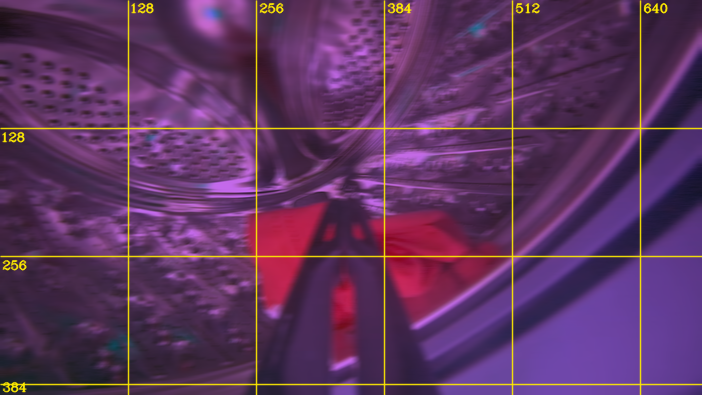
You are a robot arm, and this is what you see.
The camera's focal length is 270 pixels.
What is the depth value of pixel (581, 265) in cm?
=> around 14.0 centimeters
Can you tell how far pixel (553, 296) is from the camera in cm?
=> around 14.6 centimeters
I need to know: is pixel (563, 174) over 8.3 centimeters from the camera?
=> yes
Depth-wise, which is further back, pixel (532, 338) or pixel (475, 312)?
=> pixel (475, 312)
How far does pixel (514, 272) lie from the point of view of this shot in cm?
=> around 16.9 centimeters
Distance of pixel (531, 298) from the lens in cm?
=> around 15.4 centimeters
